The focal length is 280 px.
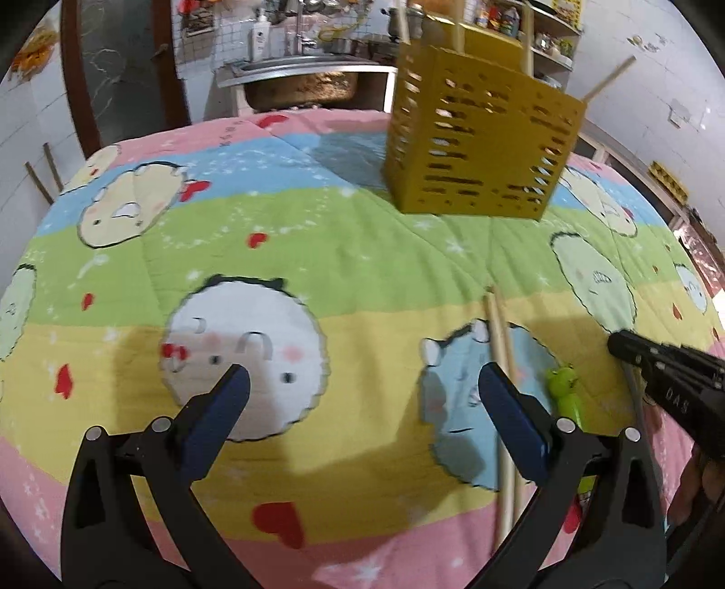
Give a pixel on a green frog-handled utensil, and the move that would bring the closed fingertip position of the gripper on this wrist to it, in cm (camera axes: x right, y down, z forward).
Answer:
(564,394), offset (11.2, 2.4, -1.4)

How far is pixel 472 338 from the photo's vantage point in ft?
0.49

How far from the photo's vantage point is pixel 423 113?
0.15m

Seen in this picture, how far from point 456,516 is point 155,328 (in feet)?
0.62

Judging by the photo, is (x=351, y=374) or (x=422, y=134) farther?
(x=422, y=134)

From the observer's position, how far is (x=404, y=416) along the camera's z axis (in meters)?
0.12

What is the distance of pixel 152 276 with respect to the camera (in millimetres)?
152

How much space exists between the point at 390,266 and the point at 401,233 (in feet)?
0.11

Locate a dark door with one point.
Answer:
(122,68)

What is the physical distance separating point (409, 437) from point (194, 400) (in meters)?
0.09

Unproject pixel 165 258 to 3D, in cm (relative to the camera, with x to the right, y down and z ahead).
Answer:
(-13.9, -2.1, 16.2)

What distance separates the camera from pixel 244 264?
16.6cm

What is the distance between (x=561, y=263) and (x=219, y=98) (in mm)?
1503

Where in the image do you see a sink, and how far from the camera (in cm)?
[298,68], 67.0 cm

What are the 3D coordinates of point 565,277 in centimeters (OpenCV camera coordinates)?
(16.1, -0.8, 18.0)

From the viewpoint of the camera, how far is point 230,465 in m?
0.10

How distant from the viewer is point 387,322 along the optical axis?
151 mm

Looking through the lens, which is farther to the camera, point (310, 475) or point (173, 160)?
point (173, 160)

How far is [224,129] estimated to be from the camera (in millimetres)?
289
